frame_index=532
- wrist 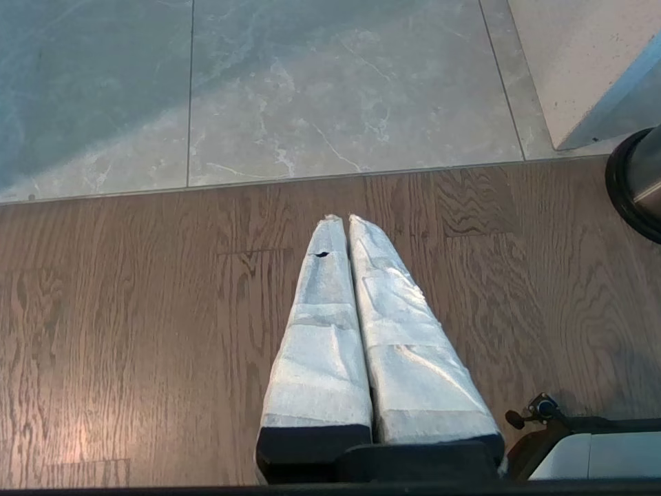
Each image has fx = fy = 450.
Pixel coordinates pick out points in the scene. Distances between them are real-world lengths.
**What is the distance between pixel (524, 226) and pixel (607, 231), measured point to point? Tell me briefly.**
Looks like 0.139 m.

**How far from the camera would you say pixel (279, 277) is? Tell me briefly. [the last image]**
Somewhere near 0.735 m.

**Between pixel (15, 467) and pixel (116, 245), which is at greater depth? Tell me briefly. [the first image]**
Looks like pixel (116, 245).

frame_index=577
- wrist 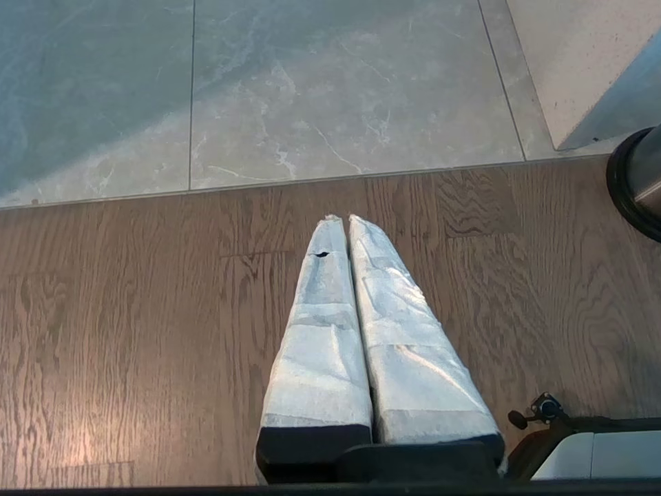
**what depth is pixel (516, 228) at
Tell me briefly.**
Depth: 0.779 m.

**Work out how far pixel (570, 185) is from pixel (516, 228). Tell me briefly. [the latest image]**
Close to 0.136 m.

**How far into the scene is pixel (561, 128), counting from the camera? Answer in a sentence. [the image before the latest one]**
Its depth is about 0.805 m.

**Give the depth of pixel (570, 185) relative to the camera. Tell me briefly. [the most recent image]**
Maybe 0.813 m.

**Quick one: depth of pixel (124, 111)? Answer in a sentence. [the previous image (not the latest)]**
The depth is 0.849 m.

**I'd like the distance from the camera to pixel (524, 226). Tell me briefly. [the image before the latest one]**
Depth: 0.781 m.

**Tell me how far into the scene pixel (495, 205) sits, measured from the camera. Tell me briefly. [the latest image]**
Roughly 0.796 m.

